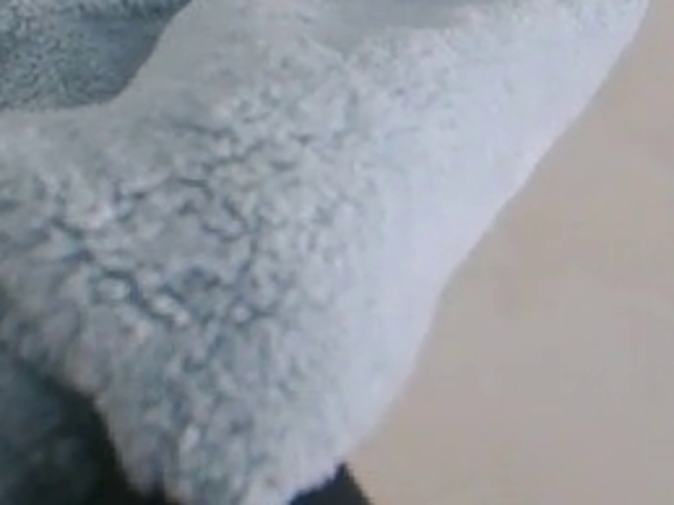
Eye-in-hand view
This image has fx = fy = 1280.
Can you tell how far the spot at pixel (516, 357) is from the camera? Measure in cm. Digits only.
30.3
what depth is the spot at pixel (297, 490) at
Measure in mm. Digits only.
98
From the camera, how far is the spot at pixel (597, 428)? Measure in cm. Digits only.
30.1
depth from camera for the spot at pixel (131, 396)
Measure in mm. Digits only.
105
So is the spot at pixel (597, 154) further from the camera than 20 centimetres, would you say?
yes
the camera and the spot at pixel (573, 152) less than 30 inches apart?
yes
